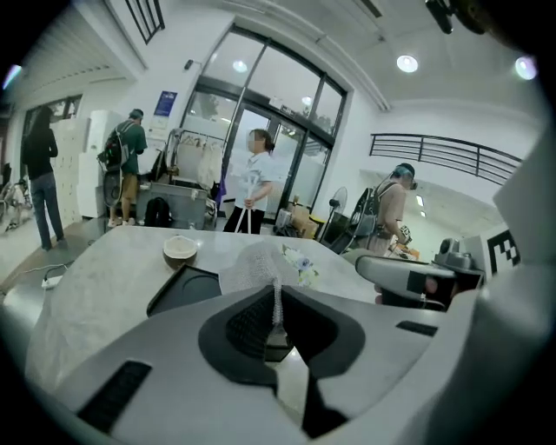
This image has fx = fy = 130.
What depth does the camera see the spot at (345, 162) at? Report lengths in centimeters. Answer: 325.0 cm
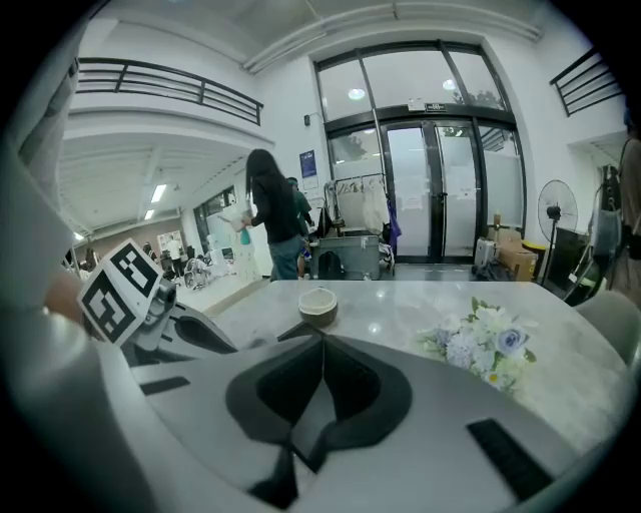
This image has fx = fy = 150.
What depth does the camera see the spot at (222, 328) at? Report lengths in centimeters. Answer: 37.5 cm
